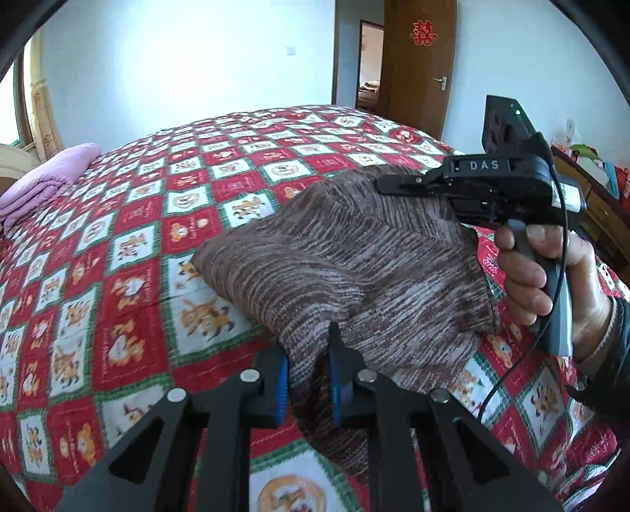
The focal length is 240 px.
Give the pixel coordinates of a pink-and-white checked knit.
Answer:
The camera can't see the pink-and-white checked knit from here.
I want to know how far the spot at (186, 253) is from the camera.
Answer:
286 mm
